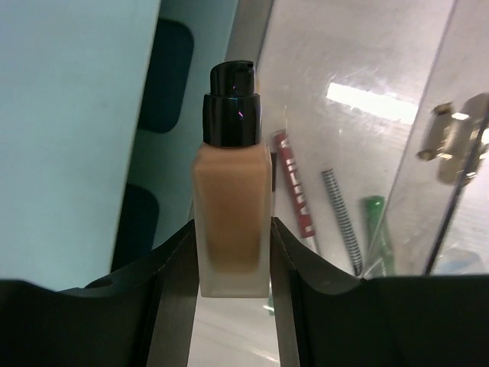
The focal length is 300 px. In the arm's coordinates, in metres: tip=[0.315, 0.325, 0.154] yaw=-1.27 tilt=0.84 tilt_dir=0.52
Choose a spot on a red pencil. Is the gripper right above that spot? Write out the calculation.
Red pencil: at (294, 183)
Where the gripper would land: (235, 224)
Gap right in the image ≈ 0.018 m
Gap up in the image ≈ 0.014 m
Image right, in the arm's axes = (cos(yaw), sin(yaw)) = (cos(-1.27), sin(-1.27)) = (0.296, -0.955)
Image up, in the arm's axes = (-sin(yaw), cos(yaw)) = (0.955, 0.296)
Move = gap right × image right + gap up × image up = 0.018 × (0.296, -0.955) + 0.014 × (0.955, 0.296) = (0.019, -0.013) m
New position = tip + move = (0.315, 0.325) + (0.019, -0.013) = (0.334, 0.312) m
Length of the move = √(0.019² + (-0.013)²) = 0.023 m
Lined up (within 0.02 m)? 0.023 ≥ 0.02, so no
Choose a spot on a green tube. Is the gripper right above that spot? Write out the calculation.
Green tube: at (375, 225)
Where the gripper would land: (235, 224)
Gap right in the image ≈ 0.084 m
Gap up in the image ≈ -0.022 m
Image right, in the arm's axes = (cos(yaw), sin(yaw)) = (cos(-1.27), sin(-1.27)) = (0.296, -0.955)
Image up, in the arm's axes = (-sin(yaw), cos(yaw)) = (0.955, 0.296)
Move = gap right × image right + gap up × image up = 0.084 × (0.296, -0.955) + (-0.022) × (0.955, 0.296) = (0.004, -0.087) m
New position = tip + move = (0.315, 0.325) + (0.004, -0.087) = (0.319, 0.238) m
Length of the move = √(0.004² + (-0.087)²) = 0.087 m
Lined up (within 0.02 m)? 0.087 ≥ 0.02, so no
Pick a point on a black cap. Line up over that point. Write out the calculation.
Black cap: at (231, 121)
Where the gripper would land: (235, 224)
Gap right in the image ≈ 0.008 m
Gap up in the image ≈ 0.047 m
Image right, in the arm's axes = (cos(yaw), sin(yaw)) = (cos(-1.27), sin(-1.27)) = (0.296, -0.955)
Image up, in the arm's axes = (-sin(yaw), cos(yaw)) = (0.955, 0.296)
Move = gap right × image right + gap up × image up = 0.008 × (0.296, -0.955) + 0.047 × (0.955, 0.296) = (0.047, 0.006) m
New position = tip + move = (0.315, 0.325) + (0.047, 0.006) = (0.362, 0.331) m
Length of the move = √(0.047² + 0.006²) = 0.047 m
Lined up before the move (within 0.02 m)? 0.047 ≥ 0.02, so no
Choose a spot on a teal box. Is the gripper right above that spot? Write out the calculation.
Teal box: at (69, 130)
Where the gripper would land: (235, 224)
Gap right in the image ≈ -0.064 m
Gap up in the image ≈ 0.046 m
Image right, in the arm's axes = (cos(yaw), sin(yaw)) = (cos(-1.27), sin(-1.27)) = (0.296, -0.955)
Image up, in the arm's axes = (-sin(yaw), cos(yaw)) = (0.955, 0.296)
Move = gap right × image right + gap up × image up = -0.064 × (0.296, -0.955) + 0.046 × (0.955, 0.296) = (0.025, 0.075) m
New position = tip + move = (0.315, 0.325) + (0.025, 0.075) = (0.340, 0.400) m
Length of the move = √(0.025² + 0.075²) = 0.079 m
Lined up (within 0.02 m)? 0.079 ≥ 0.02, so no
